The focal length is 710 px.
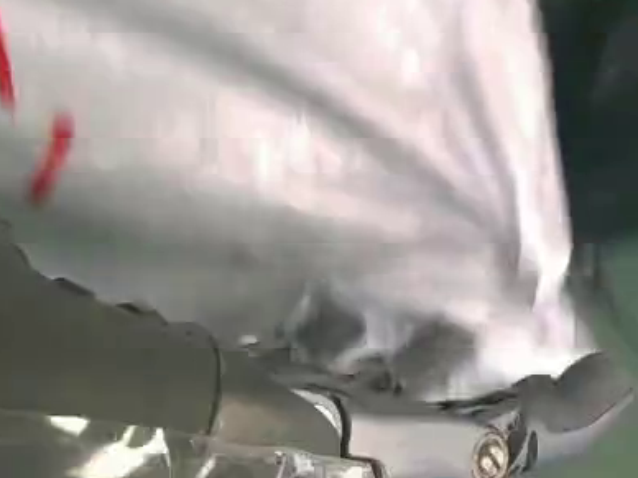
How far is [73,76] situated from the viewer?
11.32 inches

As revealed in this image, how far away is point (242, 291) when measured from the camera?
0.305 metres

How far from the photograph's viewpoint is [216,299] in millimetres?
301

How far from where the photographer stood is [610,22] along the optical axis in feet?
1.060

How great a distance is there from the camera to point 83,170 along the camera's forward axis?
286 millimetres

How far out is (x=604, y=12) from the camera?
0.338 meters

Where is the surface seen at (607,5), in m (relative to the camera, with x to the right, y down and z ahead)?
(0.145, -0.118, 0.335)

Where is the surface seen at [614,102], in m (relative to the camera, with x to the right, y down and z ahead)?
(0.123, -0.057, 0.280)

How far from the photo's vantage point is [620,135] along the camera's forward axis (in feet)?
0.857

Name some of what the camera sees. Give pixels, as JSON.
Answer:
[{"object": "parcel", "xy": [275, 76]}]

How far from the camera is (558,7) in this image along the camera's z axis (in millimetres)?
449
